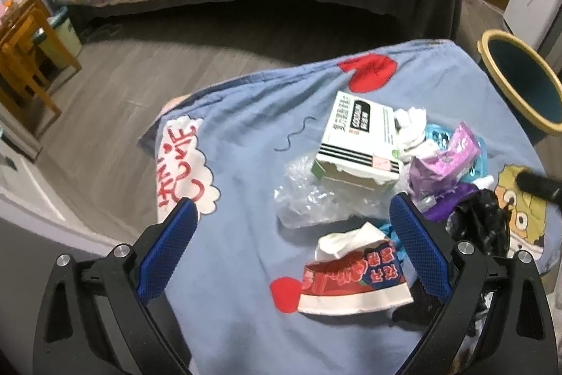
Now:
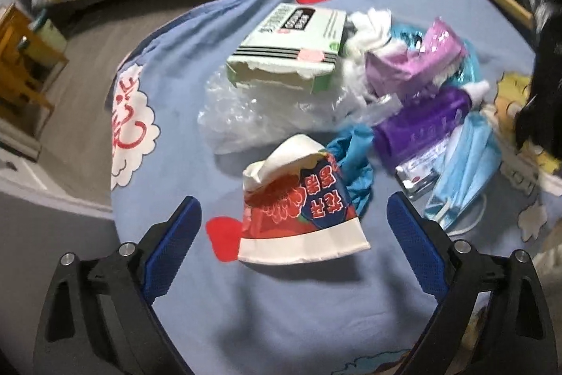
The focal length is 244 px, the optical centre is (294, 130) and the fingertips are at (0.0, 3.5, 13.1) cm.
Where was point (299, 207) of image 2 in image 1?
[360, 274]
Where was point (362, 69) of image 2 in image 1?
[407, 168]
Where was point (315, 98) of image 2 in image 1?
[380, 196]
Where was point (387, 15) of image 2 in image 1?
[423, 113]
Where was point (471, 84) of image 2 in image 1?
[480, 177]
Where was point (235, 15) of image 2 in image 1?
[295, 93]
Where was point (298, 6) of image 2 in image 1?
[354, 98]
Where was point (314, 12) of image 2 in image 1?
[370, 109]
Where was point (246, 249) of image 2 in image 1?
[307, 303]
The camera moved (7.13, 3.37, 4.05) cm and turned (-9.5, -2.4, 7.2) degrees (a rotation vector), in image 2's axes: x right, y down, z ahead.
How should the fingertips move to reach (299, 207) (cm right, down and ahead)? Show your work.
In image 1: (360, 274)
Lens distortion: too large to triangulate
Depth ≈ 14.2 cm
Right of the camera = (x − centre x) × depth / focal length = (299 − 294) × 14.2 / 244 = 0.3 cm
Down from the camera = (y − centre y) × depth / focal length = (207 − 130) × 14.2 / 244 = 4.5 cm
Offset = (right, down, depth) − fingertips = (0.3, 4.5, 14.2) − (0.0, 3.5, 13.1) = (0.3, 1.0, 1.1) cm
Between the fingers? maybe
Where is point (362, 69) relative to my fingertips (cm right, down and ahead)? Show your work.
In image 1: (407, 168)
Lens distortion: too large to triangulate
Depth ≈ 18.0 cm
Right of the camera ≈ 5.3 cm
Down from the camera ≈ -4.8 cm
Offset = (right, down, depth) − fingertips = (5.3, -4.8, 18.0) − (0.0, 3.5, 13.1) = (5.3, -8.3, 4.9) cm
Between the fingers? no
